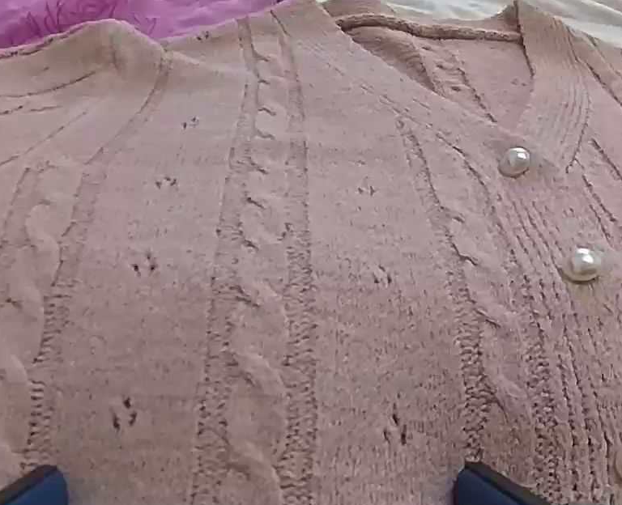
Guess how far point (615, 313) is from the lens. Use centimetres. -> 17.3
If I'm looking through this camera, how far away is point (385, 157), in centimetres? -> 24.4
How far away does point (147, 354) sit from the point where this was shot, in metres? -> 0.159
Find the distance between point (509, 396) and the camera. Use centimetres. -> 15.2
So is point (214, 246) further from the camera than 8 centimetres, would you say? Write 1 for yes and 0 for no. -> 1
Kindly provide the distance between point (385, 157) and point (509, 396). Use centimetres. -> 12.1
